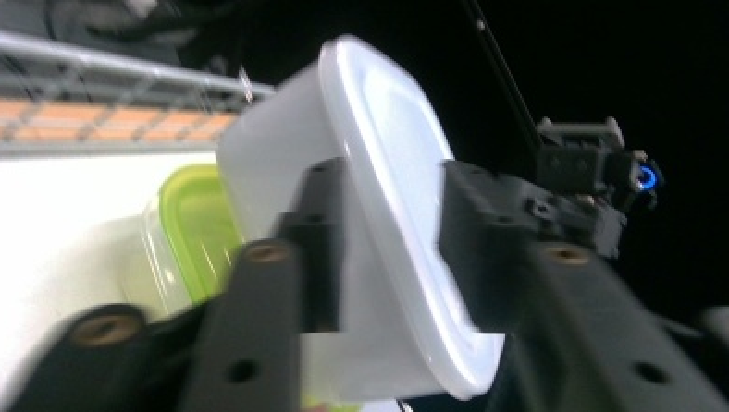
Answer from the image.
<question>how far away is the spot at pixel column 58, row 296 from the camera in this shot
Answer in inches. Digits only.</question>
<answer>5.4</answer>
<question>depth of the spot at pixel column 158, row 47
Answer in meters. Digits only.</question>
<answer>1.094</answer>
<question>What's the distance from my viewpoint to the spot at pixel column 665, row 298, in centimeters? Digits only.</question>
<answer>109.8</answer>
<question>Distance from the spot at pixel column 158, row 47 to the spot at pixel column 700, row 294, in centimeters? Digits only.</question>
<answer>162.2</answer>
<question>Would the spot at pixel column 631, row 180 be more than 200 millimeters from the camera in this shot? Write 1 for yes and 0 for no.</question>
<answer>1</answer>
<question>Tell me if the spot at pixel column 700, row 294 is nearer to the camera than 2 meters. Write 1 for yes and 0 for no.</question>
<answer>1</answer>
